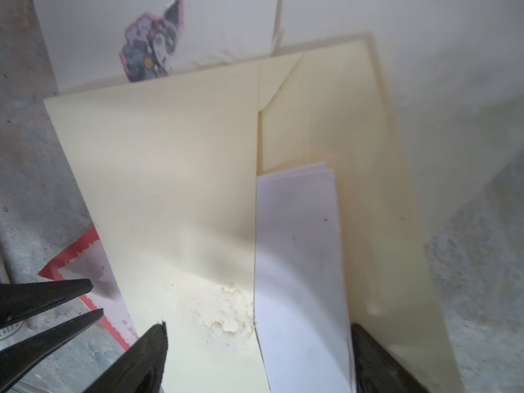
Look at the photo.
Moving leftward in the image from the letter at (299,254), is the gripper heading away from or toward the cream envelope at (174,170)?

toward

In the picture, if the cream envelope at (174,170) slid a little to the right, would the sideways gap between the cream envelope at (174,170) and the letter at (299,254) widen?

no

Which way should the pale yellow paper at (179,190) slide to reach the farther side edge of the photo, left or right?

right

